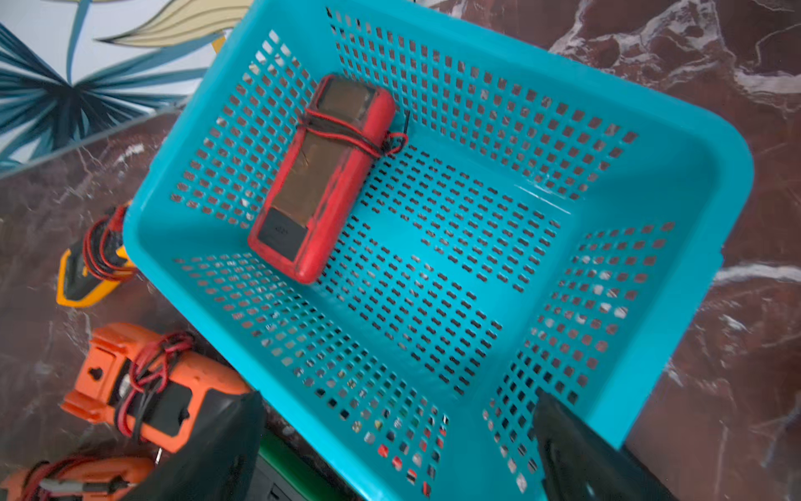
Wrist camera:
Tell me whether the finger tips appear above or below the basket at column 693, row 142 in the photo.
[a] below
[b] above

[a]

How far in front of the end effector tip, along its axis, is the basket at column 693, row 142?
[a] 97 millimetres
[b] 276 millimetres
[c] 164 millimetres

[a]

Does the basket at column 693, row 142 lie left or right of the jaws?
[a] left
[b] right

[b]

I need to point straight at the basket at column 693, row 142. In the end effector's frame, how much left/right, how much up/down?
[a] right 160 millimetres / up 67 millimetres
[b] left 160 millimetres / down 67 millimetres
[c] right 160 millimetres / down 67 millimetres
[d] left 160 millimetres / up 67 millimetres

[a]

